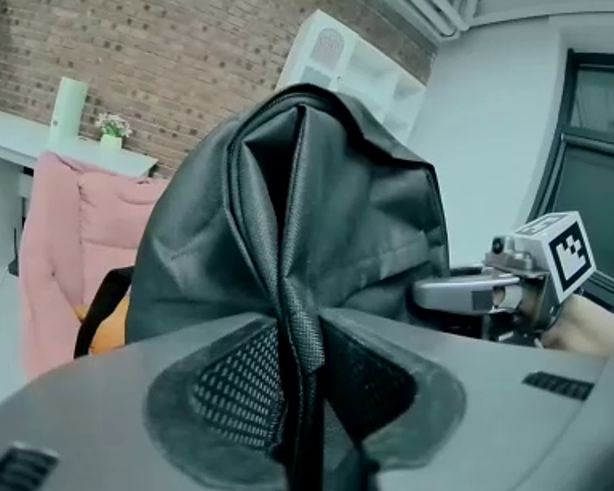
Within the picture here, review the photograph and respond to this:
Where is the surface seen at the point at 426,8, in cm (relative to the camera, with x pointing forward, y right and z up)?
(115.1, 93.5, 172.6)

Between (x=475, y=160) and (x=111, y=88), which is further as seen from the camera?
(x=475, y=160)

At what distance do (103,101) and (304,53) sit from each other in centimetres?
126.3

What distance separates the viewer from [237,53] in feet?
3.847

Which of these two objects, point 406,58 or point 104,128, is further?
point 406,58

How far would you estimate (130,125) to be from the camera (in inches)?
45.32

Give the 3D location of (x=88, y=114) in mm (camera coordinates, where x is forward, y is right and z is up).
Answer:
(1008, -1344, 719)

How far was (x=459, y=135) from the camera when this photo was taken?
4.826ft

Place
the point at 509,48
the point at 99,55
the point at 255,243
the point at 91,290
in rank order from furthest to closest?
1. the point at 509,48
2. the point at 99,55
3. the point at 91,290
4. the point at 255,243

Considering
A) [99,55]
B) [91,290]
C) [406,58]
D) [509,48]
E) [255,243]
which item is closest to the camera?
[255,243]

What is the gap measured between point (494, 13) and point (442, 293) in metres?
2.325

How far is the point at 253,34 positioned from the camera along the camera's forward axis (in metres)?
1.140

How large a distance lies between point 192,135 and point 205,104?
213mm

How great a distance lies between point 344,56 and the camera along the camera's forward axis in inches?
45.18

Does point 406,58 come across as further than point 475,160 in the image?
Yes

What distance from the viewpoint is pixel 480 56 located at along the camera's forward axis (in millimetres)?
1265

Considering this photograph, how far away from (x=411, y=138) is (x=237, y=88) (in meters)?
1.477

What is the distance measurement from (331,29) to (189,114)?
40.44 inches

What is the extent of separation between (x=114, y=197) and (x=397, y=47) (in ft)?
7.283

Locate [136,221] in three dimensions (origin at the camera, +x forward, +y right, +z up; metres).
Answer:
(0.629, -0.504, 0.051)

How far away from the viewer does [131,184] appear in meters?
0.613

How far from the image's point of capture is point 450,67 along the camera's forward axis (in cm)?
150.6

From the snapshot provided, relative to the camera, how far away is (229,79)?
4.068ft
